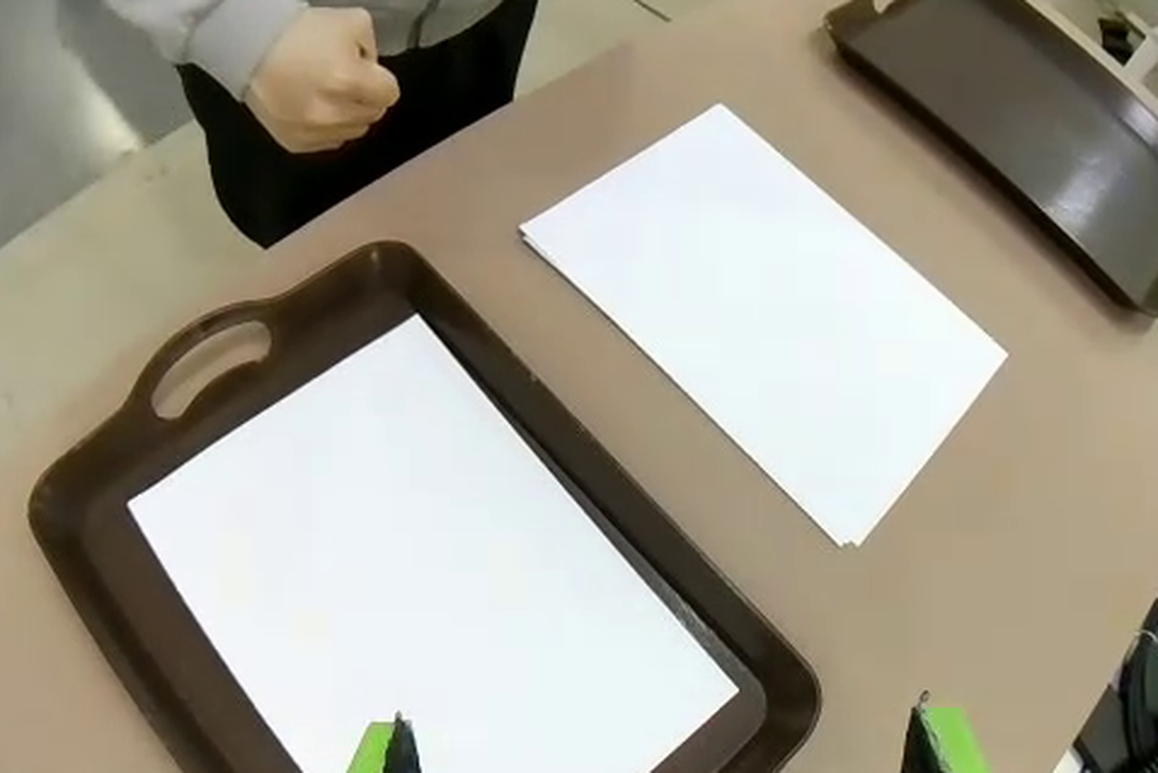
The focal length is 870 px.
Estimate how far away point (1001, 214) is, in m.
0.672
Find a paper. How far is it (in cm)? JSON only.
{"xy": [800, 333], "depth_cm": 58.2}
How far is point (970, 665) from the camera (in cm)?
51.4
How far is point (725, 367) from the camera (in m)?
0.559
